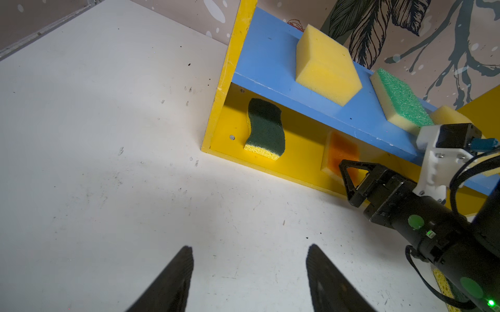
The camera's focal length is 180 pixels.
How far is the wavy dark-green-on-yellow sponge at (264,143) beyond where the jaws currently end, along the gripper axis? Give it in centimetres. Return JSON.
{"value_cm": 20.6}
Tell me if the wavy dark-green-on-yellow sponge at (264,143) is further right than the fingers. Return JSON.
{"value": true}
